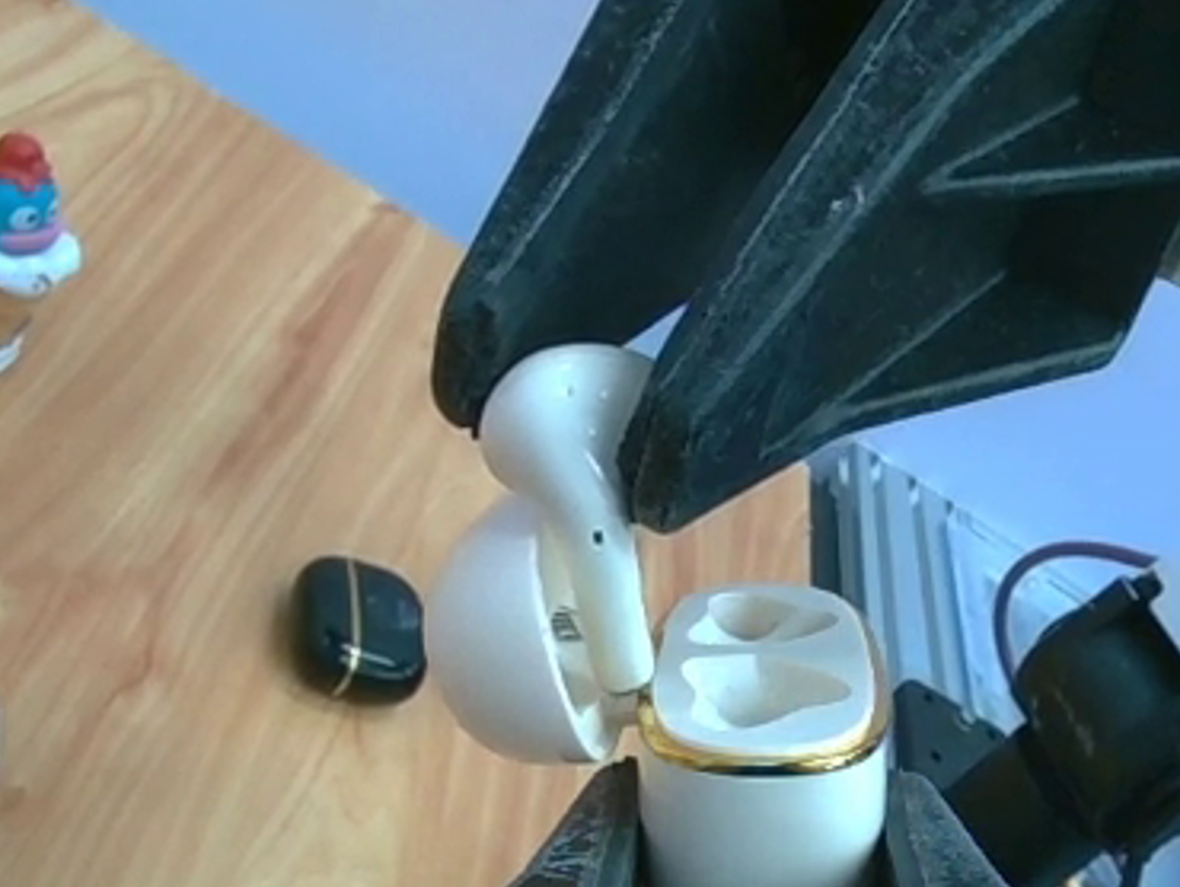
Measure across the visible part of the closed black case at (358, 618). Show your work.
Actual span ~ 4.8 cm
Edge pixels: (358, 559), (358, 700)
Apparent span = 700 - 559 = 141 px
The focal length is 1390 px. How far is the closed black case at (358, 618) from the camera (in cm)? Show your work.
Depth = focal length * actual span / apparent span = 1390 * 4.8 / 141 = 47.3 cm
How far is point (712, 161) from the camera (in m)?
0.130
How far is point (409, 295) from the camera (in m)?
0.630
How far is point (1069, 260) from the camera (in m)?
0.158
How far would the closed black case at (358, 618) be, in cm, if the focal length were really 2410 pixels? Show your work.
Depth = focal length * actual span / apparent span = 2410 * 4.8 / 141 = 82.0 cm
